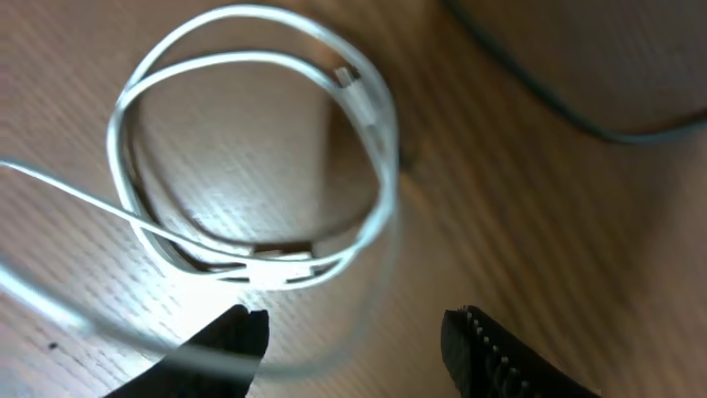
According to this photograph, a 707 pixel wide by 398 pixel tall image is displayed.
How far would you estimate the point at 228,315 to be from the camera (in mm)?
85

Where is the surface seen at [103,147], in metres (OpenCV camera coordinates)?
(-0.097, -0.020, 0.136)

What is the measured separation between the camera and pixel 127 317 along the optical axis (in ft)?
0.506

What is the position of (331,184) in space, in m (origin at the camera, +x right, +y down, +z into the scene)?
(-0.010, -0.006, 0.148)

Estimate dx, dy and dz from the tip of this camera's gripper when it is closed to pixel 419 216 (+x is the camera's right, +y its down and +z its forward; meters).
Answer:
(0.028, -0.027, 0.060)

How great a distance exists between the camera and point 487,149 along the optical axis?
0.151 meters

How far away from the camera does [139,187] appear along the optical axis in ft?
0.463

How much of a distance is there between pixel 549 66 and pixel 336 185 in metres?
0.099

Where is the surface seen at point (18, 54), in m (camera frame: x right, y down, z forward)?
(-0.119, -0.051, 0.126)

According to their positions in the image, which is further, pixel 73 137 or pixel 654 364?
pixel 654 364

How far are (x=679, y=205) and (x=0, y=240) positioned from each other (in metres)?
0.295

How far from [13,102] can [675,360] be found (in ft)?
1.065

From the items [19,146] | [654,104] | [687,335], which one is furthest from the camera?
[687,335]

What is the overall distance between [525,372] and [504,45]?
12.4 centimetres

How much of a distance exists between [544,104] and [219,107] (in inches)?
5.17

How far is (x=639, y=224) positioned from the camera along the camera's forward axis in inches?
6.59

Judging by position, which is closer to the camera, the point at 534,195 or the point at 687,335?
the point at 534,195

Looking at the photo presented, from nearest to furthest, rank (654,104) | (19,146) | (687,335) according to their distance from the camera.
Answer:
(19,146)
(654,104)
(687,335)

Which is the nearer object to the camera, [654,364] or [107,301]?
[107,301]

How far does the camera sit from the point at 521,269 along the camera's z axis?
0.167 m

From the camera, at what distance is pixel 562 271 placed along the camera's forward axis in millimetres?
169

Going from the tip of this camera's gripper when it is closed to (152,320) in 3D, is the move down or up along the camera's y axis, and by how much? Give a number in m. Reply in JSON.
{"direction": "down", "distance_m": 0.019}

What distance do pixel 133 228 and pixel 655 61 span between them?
8.94 inches

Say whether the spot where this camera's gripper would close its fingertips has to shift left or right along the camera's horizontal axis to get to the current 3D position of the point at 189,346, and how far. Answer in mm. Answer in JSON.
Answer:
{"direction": "left", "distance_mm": 32}

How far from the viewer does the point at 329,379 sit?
17.2cm

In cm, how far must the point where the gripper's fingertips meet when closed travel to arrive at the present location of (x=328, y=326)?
7.4

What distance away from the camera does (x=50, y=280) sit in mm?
147
